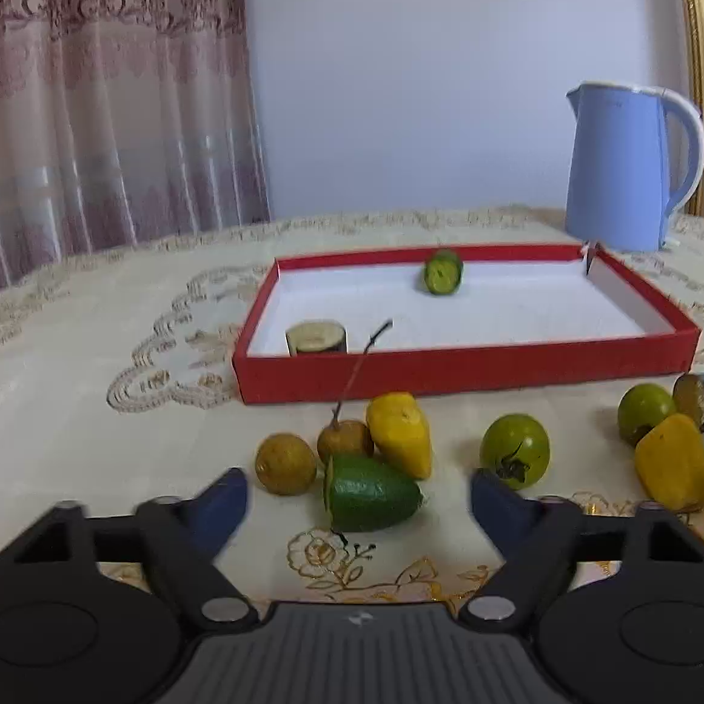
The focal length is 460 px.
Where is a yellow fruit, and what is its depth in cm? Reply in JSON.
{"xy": [395, 419], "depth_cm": 19.6}
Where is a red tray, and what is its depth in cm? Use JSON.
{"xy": [604, 348], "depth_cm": 25.0}
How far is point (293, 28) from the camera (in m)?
1.078
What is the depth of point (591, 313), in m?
0.352
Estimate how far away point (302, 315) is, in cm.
37.5
